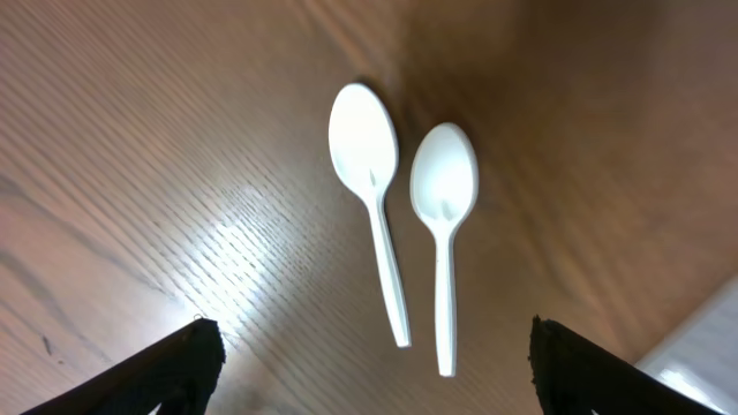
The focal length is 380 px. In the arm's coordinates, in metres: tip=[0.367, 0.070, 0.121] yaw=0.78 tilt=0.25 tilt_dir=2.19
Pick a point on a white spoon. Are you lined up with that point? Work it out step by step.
White spoon: pixel (362, 140)
Going straight down, the gripper lands at: (360, 217)
Offset right in the image: about 0.001 m
Offset up in the image: about 0.047 m
Image right, in the arm's axes = (cos(yaw), sin(yaw)) = (cos(0.78), sin(0.78)) = (0.711, 0.703)
Image up, in the arm's axes = (-sin(yaw), cos(yaw)) = (-0.703, 0.711)
Move = offset right * image right + offset up * image up = 0.001 * (0.711, 0.703) + 0.047 * (-0.703, 0.711) = (-0.032, 0.034) m
Target = tip + move = (0.367, 0.070) + (-0.032, 0.034) = (0.335, 0.104) m
Distance to move = sqrt((-0.032)^2 + 0.034^2) = 0.047 m
Lined up (within 0.02 m)? 0.047 >= 0.02, so no
